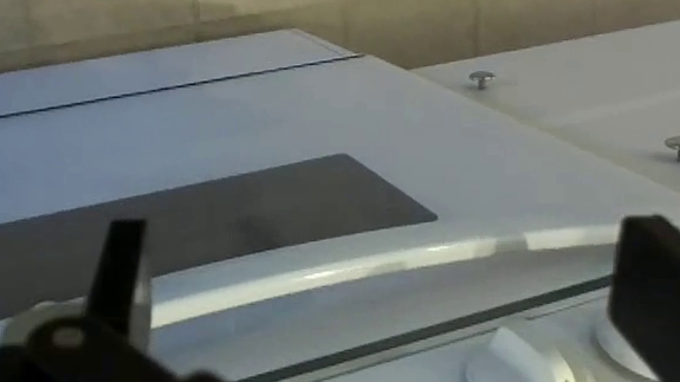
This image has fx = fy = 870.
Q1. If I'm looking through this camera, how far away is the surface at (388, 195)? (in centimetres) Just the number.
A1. 64.7

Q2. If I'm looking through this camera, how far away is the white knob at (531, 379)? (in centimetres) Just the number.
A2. 41.3

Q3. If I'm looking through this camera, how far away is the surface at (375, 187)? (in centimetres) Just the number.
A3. 66.1

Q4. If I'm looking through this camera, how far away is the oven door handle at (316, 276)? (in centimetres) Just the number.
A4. 44.4

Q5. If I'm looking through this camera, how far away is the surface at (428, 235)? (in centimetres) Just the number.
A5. 48.4

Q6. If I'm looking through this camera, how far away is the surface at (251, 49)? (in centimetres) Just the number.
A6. 106.9

